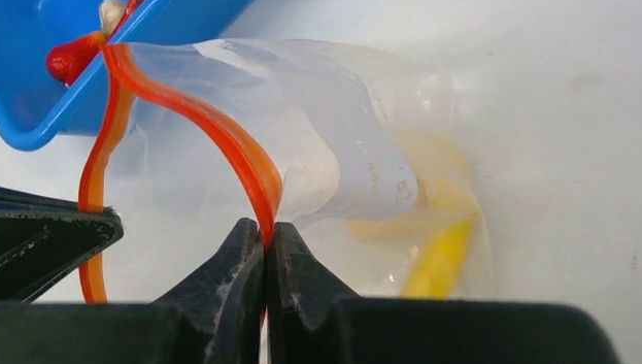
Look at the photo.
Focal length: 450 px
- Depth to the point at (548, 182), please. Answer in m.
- 0.374 metres
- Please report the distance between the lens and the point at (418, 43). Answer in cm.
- 41.5 centimetres
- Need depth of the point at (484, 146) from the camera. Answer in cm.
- 39.0 centimetres
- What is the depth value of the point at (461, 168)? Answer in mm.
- 387 millimetres
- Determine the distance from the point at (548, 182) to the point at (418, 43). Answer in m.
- 0.161 metres
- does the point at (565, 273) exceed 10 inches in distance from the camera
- Yes
